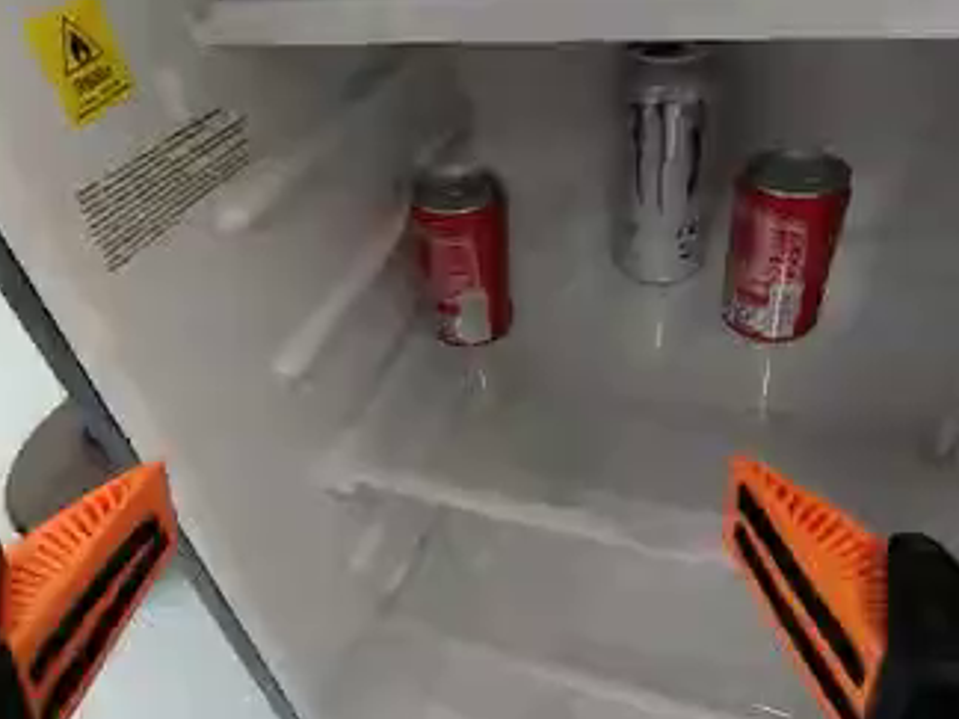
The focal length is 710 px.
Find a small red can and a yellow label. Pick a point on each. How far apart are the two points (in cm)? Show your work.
Small red can: at (791, 193), depth ≈ 37.1 cm
Yellow label: at (75, 42), depth ≈ 21.8 cm
Difference in the image plane ≈ 29.6 cm
Depth difference = 37.1 − 21.8 = 15.3 cm
Total distance = √(difference in the image plane² + depth difference²) = √(29.6² + 15.3²) = 33.3 cm
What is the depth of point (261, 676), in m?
0.410
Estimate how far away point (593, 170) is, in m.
0.514
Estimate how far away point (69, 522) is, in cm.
14.8
